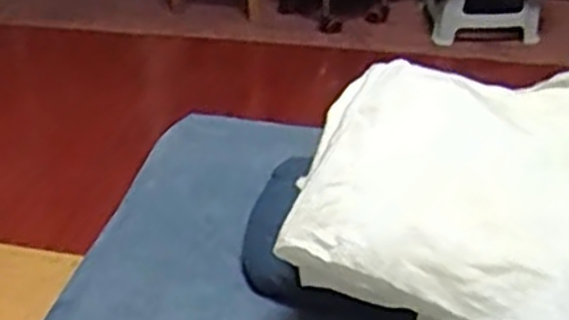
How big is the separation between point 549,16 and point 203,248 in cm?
226.6

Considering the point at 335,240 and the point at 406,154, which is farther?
the point at 406,154

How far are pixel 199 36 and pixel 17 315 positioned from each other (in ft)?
4.07

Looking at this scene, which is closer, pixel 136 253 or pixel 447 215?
pixel 447 215

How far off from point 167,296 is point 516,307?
26.5cm

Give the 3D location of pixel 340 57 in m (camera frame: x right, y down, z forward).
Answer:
(0.151, -0.287, 2.479)

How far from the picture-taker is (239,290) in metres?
0.69

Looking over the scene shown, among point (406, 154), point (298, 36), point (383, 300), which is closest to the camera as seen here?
point (383, 300)

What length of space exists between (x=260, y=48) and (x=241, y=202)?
68.01 inches

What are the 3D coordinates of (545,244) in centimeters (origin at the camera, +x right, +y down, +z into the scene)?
(17.5, 5.8, 60.6)

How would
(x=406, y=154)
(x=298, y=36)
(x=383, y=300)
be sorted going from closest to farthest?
(x=383, y=300) < (x=406, y=154) < (x=298, y=36)

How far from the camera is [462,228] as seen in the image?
0.62 m

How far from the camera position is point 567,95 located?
0.79m

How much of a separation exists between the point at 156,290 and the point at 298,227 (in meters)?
0.15

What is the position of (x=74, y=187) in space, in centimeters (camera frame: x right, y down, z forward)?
(-65.5, 8.5, 260.0)

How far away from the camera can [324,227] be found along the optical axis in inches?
24.12

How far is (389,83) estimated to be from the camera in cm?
75.7

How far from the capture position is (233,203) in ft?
2.65

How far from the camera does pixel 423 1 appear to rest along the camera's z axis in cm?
238.3

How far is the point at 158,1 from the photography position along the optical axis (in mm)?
2666

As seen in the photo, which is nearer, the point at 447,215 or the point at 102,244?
the point at 447,215

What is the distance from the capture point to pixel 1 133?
2632 millimetres
